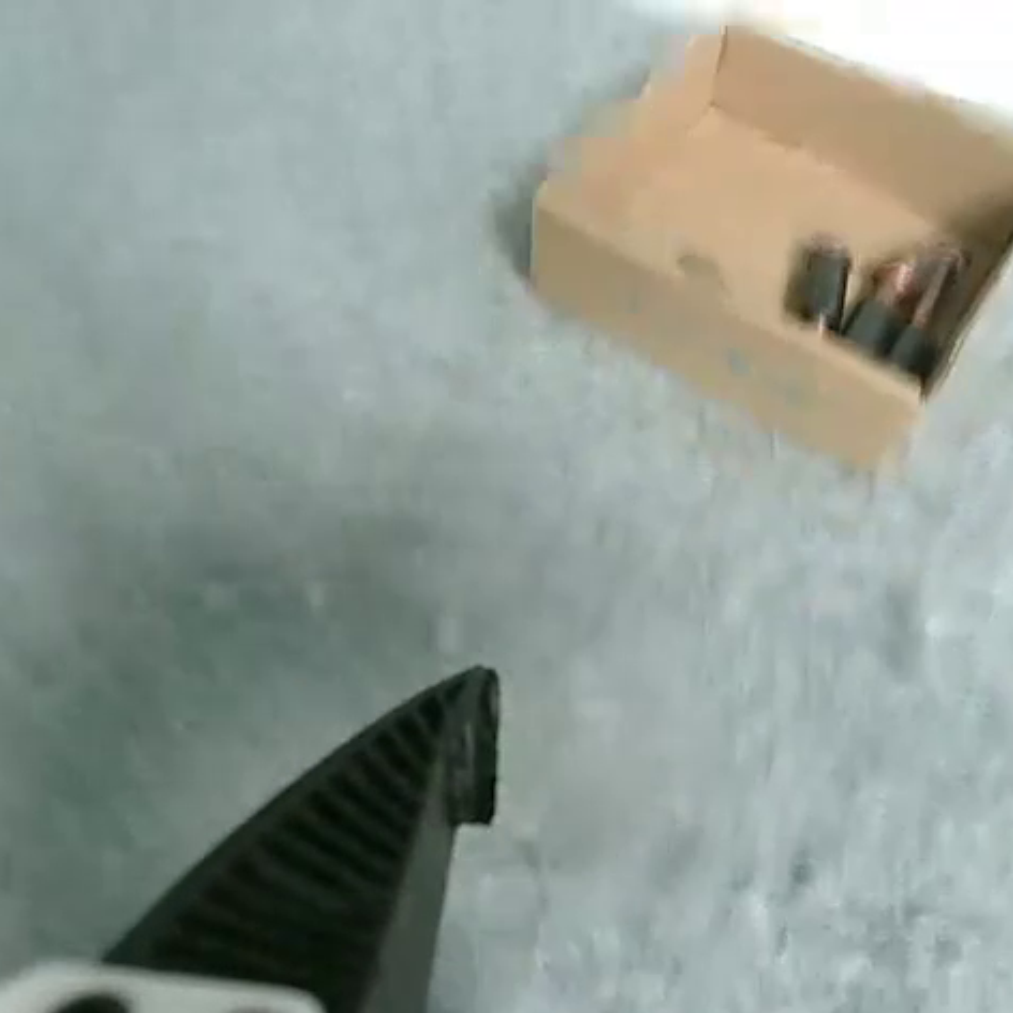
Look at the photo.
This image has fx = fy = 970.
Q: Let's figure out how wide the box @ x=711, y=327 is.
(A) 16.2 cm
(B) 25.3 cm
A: A
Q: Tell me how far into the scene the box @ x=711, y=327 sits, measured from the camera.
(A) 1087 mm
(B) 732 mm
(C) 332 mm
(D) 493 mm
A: C
